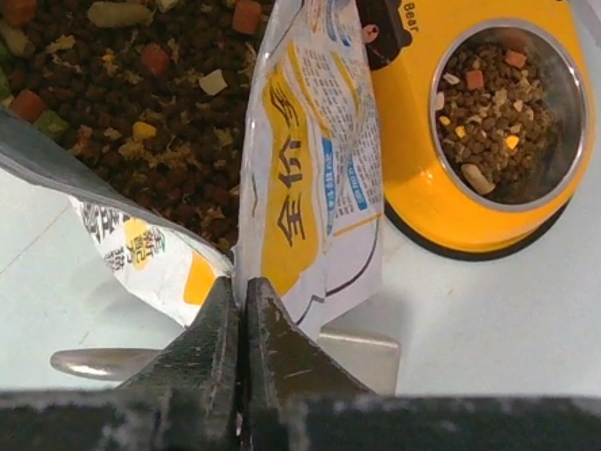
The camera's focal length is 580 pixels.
**Question:** Is the spot at [111, 316] nearer the camera than the spot at [535, 165], or is it the reverse?
**Answer:** The spot at [111, 316].

**Question:** Do you think the spot at [435, 217] or the spot at [16, 327] is closer to the camera?
**Answer:** The spot at [16, 327].

**Question:** what is distance between the spot at [230, 381] and the spot at [16, 327]
**Answer:** 32.5cm.

**Question:** How much more remote from the camera is the spot at [8, 224] than the spot at [230, 381]?
**Answer:** 27.1cm.

**Question:** Tell me the distance from the camera to the spot at [577, 241].
**Answer:** 51.5cm.

